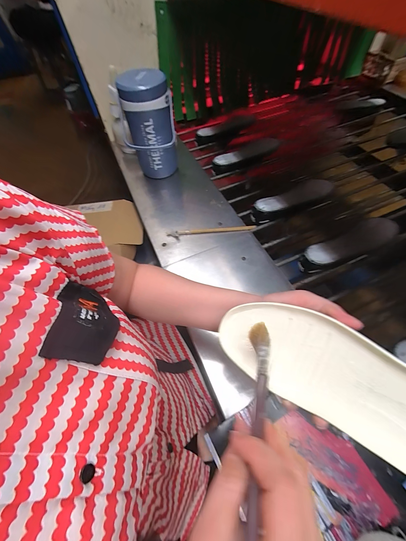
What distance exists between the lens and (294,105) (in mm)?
1070

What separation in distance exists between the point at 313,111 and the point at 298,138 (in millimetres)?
142

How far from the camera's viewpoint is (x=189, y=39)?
684 millimetres

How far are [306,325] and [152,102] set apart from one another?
1.879 ft

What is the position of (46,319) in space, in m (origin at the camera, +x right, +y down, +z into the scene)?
(-0.117, 0.036, 0.168)

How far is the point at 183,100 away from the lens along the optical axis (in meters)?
0.90

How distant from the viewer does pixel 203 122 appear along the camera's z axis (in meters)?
0.91

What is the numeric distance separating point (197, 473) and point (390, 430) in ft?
0.95

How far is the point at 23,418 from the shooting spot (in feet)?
0.50

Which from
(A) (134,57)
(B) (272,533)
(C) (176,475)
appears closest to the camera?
(B) (272,533)

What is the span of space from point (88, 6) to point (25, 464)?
831 mm

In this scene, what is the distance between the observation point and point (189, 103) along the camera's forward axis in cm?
89.8

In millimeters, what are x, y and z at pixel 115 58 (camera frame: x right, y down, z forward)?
(-231, -562, 595)

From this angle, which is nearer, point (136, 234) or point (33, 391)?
point (33, 391)

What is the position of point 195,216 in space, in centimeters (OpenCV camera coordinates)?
(-2.1, -14.8, 61.2)

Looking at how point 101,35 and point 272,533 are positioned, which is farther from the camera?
point 101,35

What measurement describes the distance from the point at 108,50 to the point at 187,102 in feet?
1.23

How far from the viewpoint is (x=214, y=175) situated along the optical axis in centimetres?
77.5

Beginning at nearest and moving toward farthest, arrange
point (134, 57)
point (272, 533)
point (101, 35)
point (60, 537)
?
point (272, 533)
point (60, 537)
point (101, 35)
point (134, 57)

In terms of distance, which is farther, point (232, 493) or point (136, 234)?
point (136, 234)

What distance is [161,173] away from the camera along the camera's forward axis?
67.3 centimetres

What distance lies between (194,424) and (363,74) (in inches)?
61.67

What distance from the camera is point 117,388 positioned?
191mm
